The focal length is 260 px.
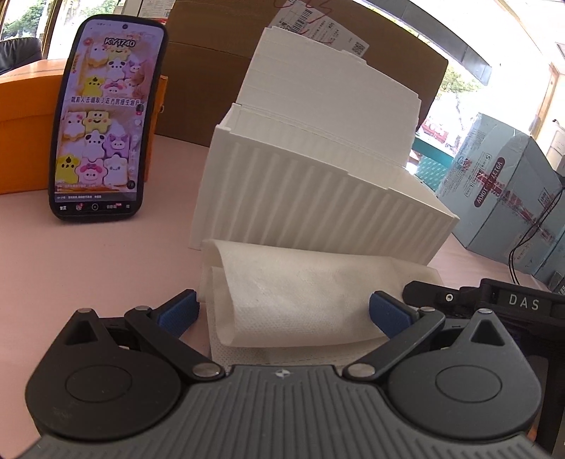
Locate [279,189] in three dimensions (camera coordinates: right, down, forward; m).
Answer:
(-0.002, -0.028, 0.176)

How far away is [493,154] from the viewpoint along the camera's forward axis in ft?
1.315

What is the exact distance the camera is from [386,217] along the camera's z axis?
0.650 ft

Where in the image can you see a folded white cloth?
(292, 299)

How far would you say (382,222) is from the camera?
201 millimetres

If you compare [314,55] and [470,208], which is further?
[470,208]

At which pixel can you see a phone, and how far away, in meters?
[106,120], 0.155 meters

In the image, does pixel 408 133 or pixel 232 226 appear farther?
pixel 408 133

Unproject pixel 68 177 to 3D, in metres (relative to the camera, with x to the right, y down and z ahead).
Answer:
(-0.161, -0.040, 0.147)

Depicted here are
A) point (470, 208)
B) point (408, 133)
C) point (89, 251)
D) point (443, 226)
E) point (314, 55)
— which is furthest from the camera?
point (470, 208)

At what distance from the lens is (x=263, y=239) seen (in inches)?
7.96

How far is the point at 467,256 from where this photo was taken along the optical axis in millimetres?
422

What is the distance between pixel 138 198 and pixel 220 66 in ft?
0.736

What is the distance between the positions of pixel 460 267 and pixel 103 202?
0.482 meters

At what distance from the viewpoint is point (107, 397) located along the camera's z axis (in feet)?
0.138

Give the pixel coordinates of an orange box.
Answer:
[21, 130]

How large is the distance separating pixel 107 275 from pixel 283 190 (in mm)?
131

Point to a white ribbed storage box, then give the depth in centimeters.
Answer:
(317,183), 17.6 centimeters

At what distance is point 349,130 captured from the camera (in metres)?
0.269

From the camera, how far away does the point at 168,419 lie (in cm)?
4.1

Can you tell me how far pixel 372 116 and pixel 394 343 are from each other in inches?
10.51
